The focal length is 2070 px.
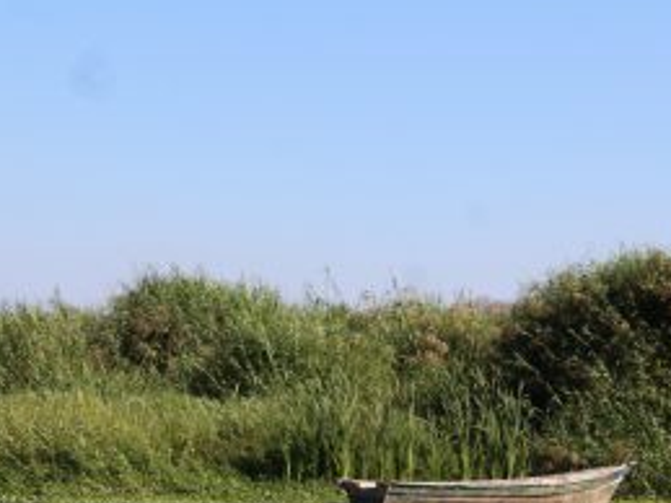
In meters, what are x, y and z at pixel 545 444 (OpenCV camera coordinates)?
(3.00, 2.77, 29.94)

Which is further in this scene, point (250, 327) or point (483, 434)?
point (250, 327)

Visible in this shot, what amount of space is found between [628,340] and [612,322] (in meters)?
0.35

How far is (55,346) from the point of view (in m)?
37.3

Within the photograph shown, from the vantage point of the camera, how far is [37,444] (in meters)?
28.2

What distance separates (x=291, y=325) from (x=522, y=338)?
19.0ft

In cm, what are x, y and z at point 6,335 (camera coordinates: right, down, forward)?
(-606, 154, 3789)

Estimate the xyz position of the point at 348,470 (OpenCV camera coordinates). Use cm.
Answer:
(18, 303, 2873)

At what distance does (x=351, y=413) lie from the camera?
2937 cm

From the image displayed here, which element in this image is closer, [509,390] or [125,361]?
[509,390]

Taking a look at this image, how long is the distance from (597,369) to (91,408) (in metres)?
7.48

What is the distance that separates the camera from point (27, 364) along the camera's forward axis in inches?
1448

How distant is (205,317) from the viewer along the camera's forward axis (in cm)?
3899

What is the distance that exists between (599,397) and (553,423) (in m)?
0.78

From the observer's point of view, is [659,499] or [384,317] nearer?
[659,499]

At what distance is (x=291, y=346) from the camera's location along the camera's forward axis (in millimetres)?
35982

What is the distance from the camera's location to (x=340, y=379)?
107ft

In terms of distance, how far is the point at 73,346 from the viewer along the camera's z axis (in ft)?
124

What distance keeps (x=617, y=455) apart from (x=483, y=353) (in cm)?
405

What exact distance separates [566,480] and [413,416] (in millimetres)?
3839

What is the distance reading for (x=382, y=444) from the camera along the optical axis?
2935cm
